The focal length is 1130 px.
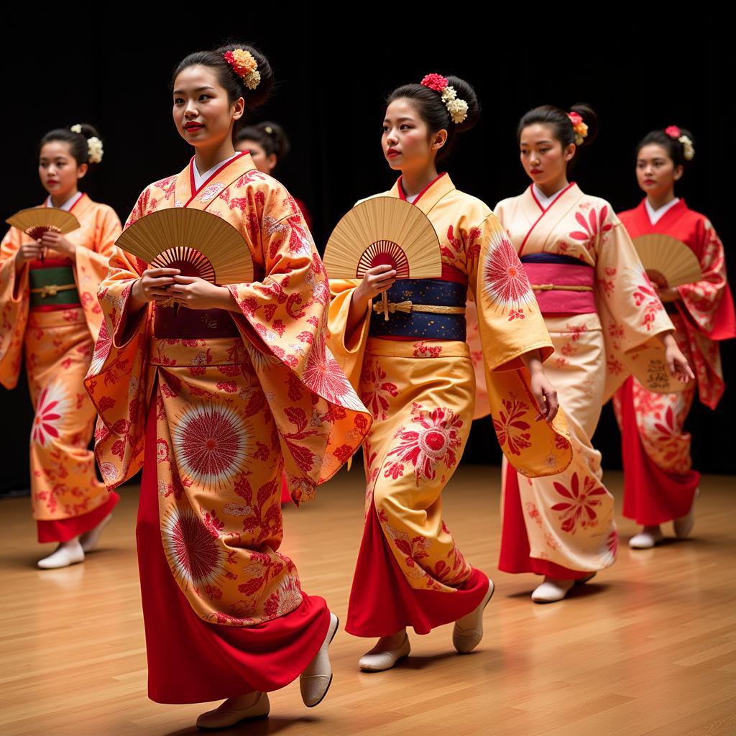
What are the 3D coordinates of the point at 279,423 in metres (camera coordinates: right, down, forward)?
(-0.20, 0.12, 2.51)

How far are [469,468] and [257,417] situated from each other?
5.54 metres

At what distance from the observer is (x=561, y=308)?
4023mm

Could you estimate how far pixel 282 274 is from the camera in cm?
250

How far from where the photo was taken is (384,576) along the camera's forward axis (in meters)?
3.00

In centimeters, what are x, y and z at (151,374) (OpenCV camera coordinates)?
(-49, 2, 256)

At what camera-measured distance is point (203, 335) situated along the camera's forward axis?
249 centimetres

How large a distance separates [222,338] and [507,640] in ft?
4.68

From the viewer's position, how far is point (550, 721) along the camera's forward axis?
2.56 m

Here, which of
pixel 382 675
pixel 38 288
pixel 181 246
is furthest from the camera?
pixel 38 288

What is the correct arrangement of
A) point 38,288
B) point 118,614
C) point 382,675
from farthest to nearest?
point 38,288, point 118,614, point 382,675

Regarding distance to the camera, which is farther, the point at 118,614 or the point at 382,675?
the point at 118,614

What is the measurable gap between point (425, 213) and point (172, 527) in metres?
1.26

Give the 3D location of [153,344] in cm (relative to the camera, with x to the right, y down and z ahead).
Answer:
(-48, -5, 255)

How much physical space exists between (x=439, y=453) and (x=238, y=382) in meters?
0.76

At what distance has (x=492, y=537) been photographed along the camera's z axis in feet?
16.9

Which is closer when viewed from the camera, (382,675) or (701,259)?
(382,675)

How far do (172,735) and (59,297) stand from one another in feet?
8.70

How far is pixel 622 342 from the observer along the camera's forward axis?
4.17m

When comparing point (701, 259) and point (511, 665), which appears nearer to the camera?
point (511, 665)

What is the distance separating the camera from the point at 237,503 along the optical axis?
249 centimetres

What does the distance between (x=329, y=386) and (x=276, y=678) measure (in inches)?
25.8

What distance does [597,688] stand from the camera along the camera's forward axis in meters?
2.81
